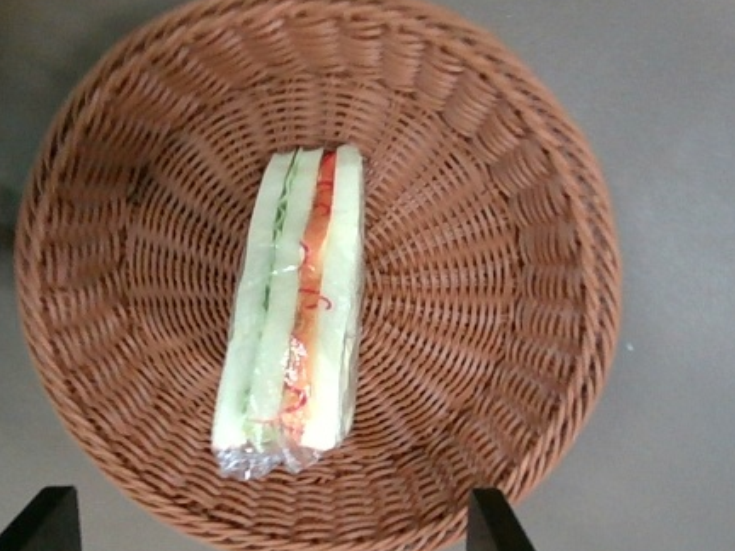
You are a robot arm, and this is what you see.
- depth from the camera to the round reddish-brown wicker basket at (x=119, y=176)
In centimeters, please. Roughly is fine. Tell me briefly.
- Close to 34 centimeters.
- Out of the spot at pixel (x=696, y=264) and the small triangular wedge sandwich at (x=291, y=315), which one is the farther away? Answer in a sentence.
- My answer is the spot at pixel (x=696, y=264).
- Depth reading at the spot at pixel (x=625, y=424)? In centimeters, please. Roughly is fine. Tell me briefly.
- Roughly 38 centimeters from the viewpoint.
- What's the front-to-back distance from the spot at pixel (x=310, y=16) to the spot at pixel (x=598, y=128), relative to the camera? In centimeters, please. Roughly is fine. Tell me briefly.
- Roughly 5 centimeters.
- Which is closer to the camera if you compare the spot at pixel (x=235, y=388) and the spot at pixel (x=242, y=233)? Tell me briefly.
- Should be the spot at pixel (x=235, y=388).
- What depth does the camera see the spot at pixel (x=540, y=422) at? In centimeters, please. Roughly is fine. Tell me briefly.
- Close to 33 centimeters.
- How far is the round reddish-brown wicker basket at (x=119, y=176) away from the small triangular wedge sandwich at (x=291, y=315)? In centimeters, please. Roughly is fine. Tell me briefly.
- 14 centimeters or so.
